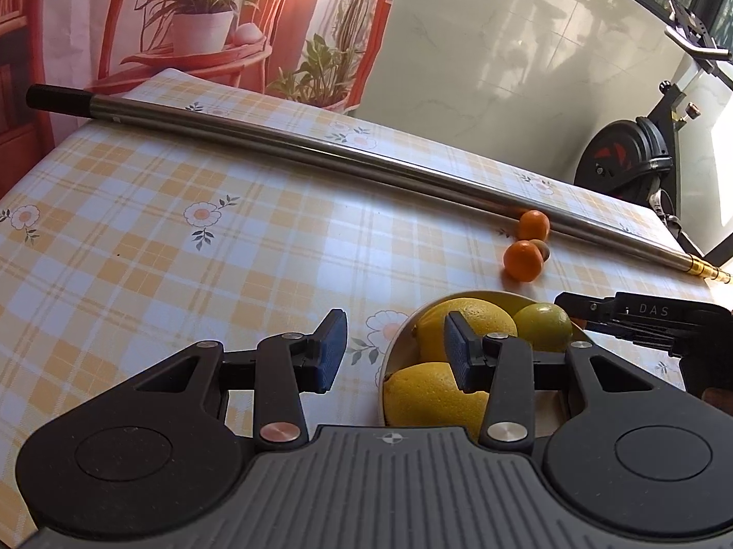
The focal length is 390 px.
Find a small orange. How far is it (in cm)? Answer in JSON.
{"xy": [522, 257], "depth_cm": 33.0}
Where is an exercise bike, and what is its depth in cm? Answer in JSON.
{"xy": [631, 159], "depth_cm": 115.1}
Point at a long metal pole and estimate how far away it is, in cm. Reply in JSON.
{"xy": [267, 140], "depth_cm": 35.9}
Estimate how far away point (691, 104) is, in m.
0.901
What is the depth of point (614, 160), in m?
1.241
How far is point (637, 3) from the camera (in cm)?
112.2
